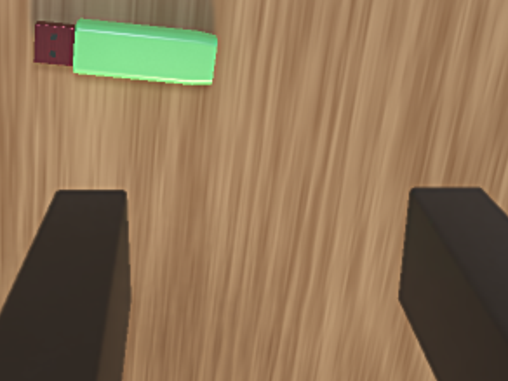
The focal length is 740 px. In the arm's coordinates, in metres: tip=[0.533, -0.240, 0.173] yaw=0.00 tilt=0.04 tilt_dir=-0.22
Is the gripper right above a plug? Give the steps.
Plug: pixel (127, 51)
Going straight down, the gripper lands at: (200, 6)
Gap right in the image ≈ -0.023 m
Gap up in the image ≈ -0.011 m
Image right, in the arm's axes = (cos(yaw), sin(yaw)) = (cos(0.00), sin(0.00)) = (1.000, 0.000)
Image up, in the arm's axes = (-sin(yaw), cos(yaw)) = (0.000, 1.000)
Move = gap right × image right + gap up × image up = -0.023 × (1.000, 0.000) + (-0.011) × (0.000, 1.000) = (-0.023, -0.011) m
Target = tip + move = (0.533, -0.240) + (-0.023, -0.011) = (0.510, -0.251) m
Distance to move = √((-0.023)² + (-0.011)²) = 0.025 m
Lined up (within 0.02 m)? 0.025 ≥ 0.02, so no
